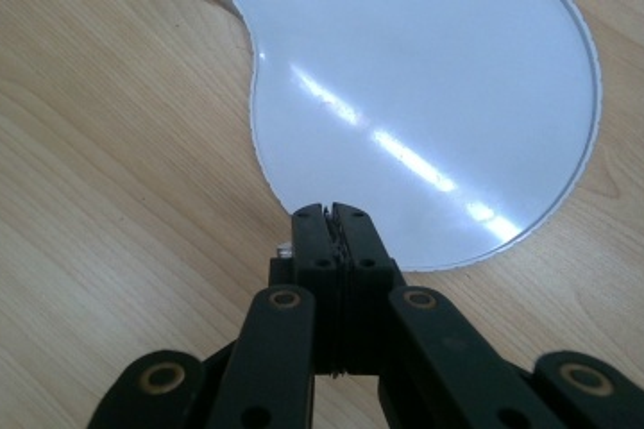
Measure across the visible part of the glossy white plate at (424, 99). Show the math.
Real size ≈ 16.6 cm
Edge pixels: (254, 134), (594, 134)
Size in the image = 594 - 254 = 340 px
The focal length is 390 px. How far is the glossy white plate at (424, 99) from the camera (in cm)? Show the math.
Depth = focal length × real size / size in the image = 390 × 16.6 / 340 = 19.0 cm
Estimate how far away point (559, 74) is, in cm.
18.9
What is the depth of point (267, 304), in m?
0.07
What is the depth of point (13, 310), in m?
0.24
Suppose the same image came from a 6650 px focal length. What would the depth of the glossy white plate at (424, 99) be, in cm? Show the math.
Depth = focal length × real size / size in the image = 6650 × 16.6 / 340 = 324.7 cm
